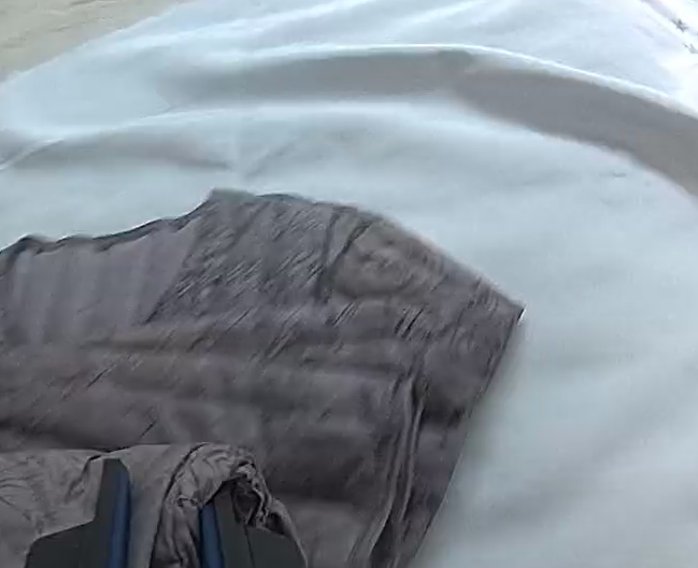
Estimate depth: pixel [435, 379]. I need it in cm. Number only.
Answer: 29.1
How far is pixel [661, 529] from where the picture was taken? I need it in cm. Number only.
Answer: 24.4
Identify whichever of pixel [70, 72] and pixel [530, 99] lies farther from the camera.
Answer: pixel [70, 72]
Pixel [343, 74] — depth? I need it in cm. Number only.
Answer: 43.8
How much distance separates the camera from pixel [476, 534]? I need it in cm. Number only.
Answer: 26.8
